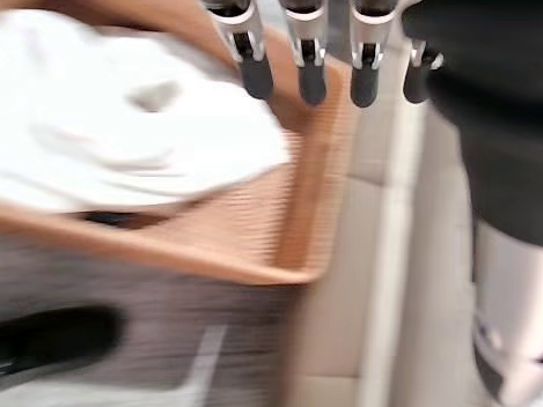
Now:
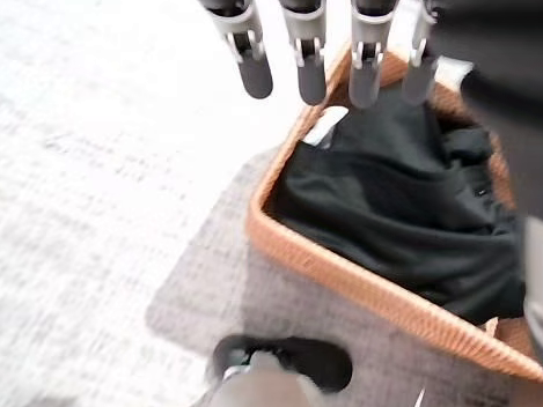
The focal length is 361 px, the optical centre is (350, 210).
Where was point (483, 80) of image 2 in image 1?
on the gripper
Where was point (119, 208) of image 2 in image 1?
out of view
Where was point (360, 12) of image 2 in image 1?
on the gripper
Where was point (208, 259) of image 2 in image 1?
out of view
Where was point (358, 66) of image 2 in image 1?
on the gripper
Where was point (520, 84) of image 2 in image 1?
on the gripper
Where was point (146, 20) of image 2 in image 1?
out of view
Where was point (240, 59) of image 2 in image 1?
moved
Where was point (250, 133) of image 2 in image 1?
out of view
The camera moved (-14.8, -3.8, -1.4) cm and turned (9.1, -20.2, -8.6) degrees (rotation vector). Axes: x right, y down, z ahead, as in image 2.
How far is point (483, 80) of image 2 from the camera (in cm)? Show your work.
In image 1: it moves with the camera, so can't triangulate
Estimated depth ≈ 6.8 cm
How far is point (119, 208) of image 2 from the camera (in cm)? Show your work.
In image 1: out of view, so can't triangulate
Estimated depth ≈ 53.8 cm
